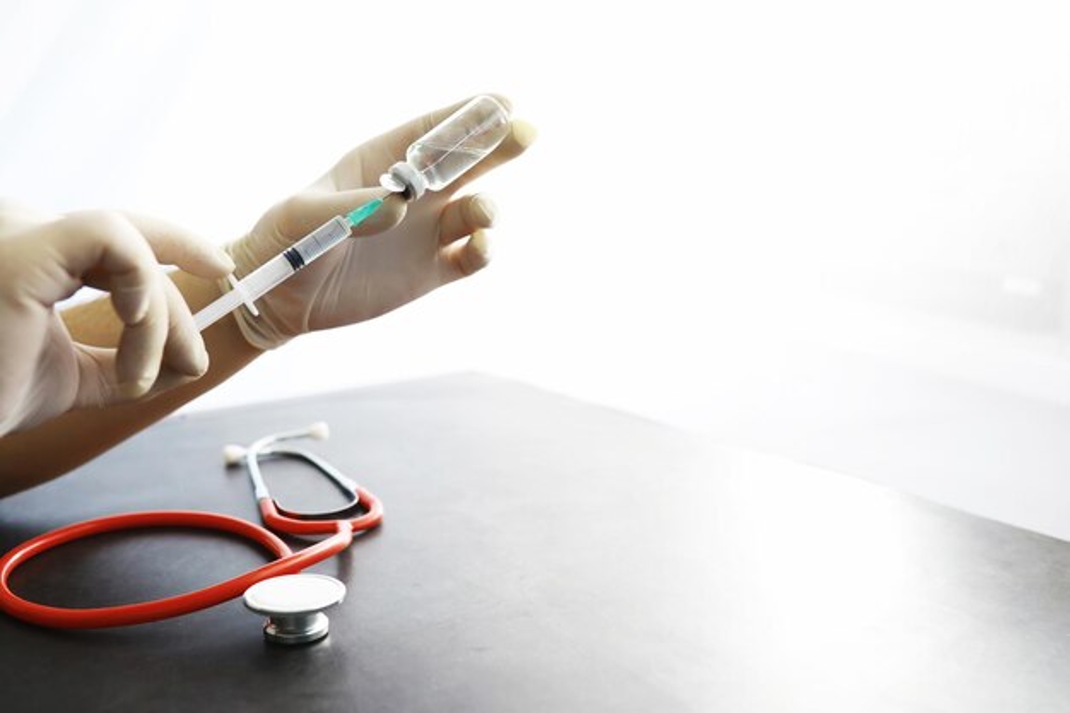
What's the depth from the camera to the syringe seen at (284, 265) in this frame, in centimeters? Its depth is about 78.2 cm.
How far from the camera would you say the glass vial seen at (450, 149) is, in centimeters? Roughly 82.6 cm.
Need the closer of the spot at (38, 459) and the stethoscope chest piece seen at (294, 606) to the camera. The stethoscope chest piece seen at (294, 606) is in front.
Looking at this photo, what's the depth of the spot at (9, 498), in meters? About 0.853 m.
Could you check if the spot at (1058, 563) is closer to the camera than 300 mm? no
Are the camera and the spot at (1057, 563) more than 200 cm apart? no
